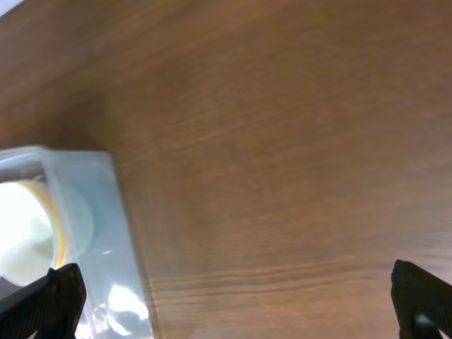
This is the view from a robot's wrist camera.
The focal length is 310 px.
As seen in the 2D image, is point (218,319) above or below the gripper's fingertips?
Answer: Below
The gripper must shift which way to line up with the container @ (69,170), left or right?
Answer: Left
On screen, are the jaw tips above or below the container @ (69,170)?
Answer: Below
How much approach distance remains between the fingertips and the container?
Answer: 8.0 in
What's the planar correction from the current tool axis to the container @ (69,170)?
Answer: 6.4 in left and 2.3 in down
